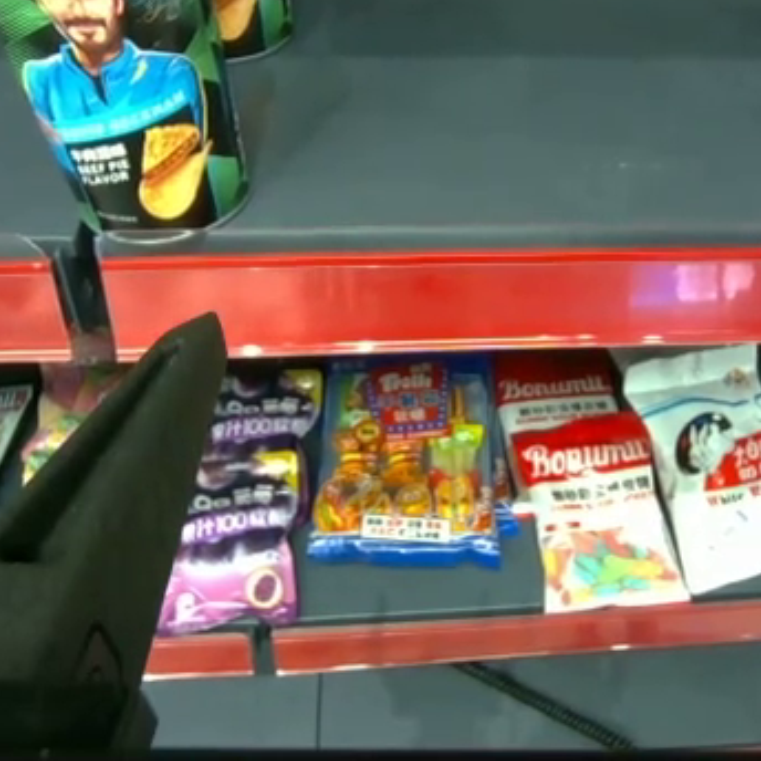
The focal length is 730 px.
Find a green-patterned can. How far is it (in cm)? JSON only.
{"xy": [105, 27], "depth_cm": 21.1}
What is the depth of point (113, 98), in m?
0.23
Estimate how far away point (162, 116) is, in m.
0.23
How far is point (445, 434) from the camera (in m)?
0.67
